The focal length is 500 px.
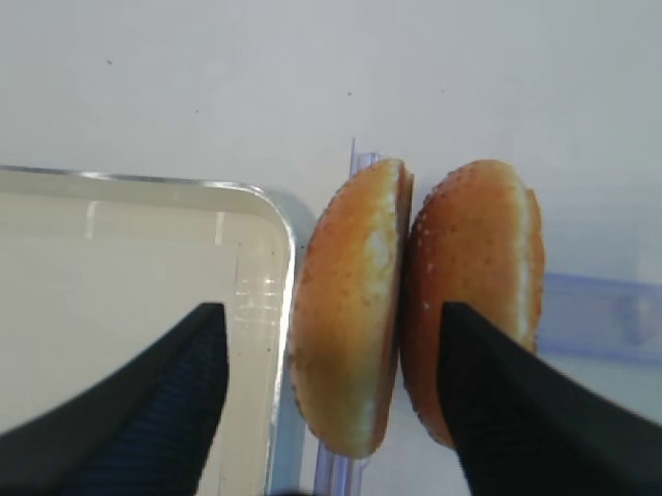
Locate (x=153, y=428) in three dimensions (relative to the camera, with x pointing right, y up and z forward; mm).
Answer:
(-27, -29, 75)

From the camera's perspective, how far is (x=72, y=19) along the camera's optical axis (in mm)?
263

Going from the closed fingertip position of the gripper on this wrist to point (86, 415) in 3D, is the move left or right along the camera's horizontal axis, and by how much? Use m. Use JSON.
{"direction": "left", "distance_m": 0.034}

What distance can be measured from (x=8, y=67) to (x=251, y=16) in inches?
5.19

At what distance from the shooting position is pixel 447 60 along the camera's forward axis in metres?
0.233

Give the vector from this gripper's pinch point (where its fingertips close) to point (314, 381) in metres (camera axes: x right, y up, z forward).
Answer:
(-0.004, -0.013, 0.006)

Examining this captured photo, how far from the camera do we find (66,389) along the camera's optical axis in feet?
0.792

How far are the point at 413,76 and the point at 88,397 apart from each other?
19.9 centimetres

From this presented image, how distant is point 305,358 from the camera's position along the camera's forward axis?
13.0cm

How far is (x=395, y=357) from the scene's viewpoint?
15.4cm

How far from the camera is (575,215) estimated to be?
8.56 inches

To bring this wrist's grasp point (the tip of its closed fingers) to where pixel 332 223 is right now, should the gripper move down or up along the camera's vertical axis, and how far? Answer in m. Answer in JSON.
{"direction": "up", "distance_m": 0.027}

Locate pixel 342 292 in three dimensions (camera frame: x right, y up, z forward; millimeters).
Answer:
(2, -15, 122)

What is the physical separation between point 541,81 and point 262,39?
0.432 feet

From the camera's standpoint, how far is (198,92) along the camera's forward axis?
25.0 centimetres

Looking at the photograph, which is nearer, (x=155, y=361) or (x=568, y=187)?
(x=155, y=361)

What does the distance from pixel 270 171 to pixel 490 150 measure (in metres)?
0.102

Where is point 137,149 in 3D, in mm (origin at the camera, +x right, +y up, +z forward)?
(-97, 41, 251)

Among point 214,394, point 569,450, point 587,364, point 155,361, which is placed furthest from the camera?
point 587,364

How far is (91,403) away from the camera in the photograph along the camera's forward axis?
7.5 cm

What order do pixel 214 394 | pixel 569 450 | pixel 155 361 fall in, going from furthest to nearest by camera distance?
pixel 214 394 > pixel 155 361 > pixel 569 450

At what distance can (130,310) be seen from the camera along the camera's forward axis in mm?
241

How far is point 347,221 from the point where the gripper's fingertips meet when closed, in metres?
0.030

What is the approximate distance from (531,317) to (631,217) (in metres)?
0.118

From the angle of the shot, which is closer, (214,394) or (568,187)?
(214,394)

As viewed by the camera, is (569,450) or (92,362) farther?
(92,362)

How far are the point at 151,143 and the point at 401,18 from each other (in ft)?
0.442
